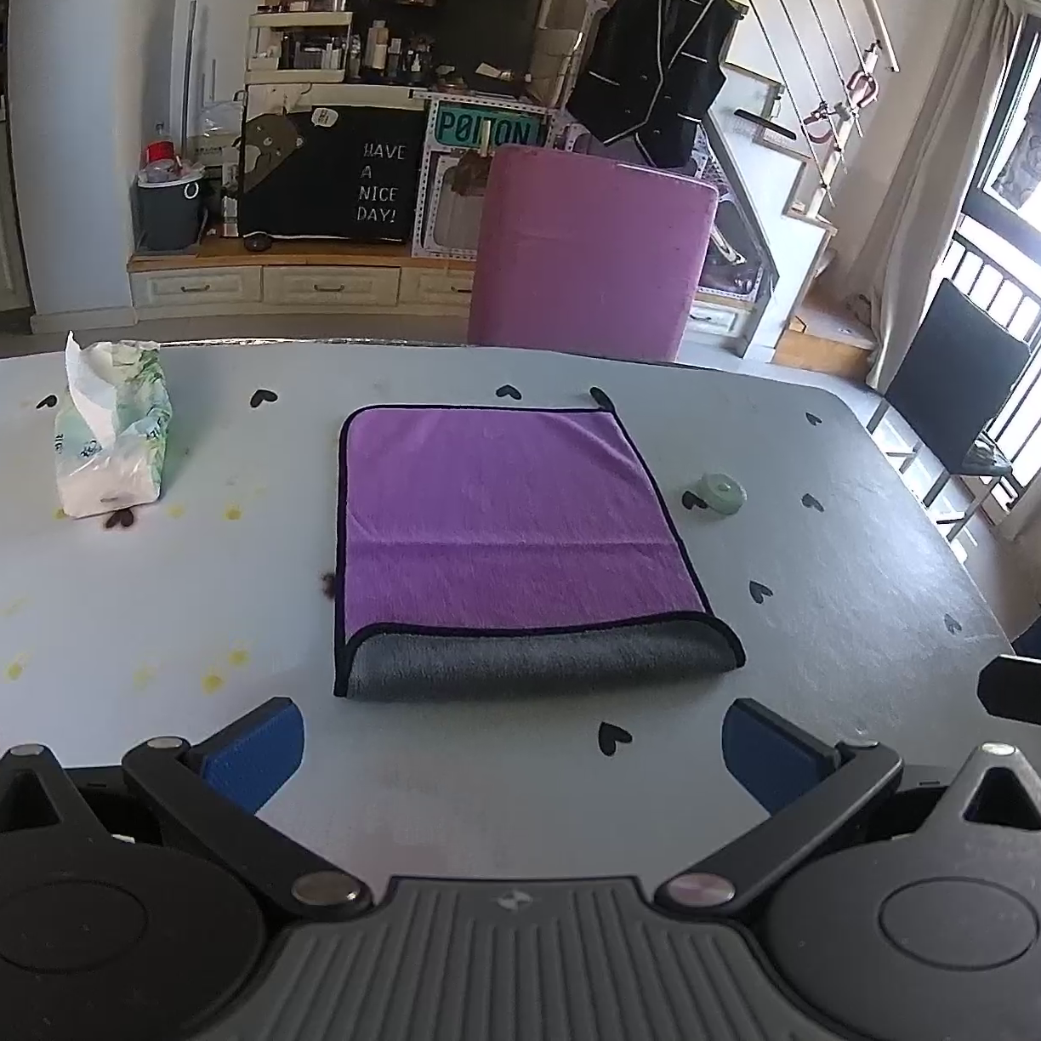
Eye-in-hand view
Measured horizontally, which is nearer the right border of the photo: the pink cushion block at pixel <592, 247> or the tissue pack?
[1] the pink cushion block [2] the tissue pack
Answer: 1
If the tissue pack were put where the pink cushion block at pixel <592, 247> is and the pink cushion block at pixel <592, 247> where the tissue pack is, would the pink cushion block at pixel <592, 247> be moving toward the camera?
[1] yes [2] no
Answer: 1
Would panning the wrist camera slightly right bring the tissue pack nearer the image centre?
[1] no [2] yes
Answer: 1
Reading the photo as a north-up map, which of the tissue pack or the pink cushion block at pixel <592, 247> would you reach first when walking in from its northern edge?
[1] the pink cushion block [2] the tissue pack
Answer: 1
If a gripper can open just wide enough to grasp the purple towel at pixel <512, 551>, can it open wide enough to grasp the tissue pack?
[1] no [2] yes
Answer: 2
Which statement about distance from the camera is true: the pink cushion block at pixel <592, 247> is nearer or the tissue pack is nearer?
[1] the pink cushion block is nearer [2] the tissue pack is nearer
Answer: 2
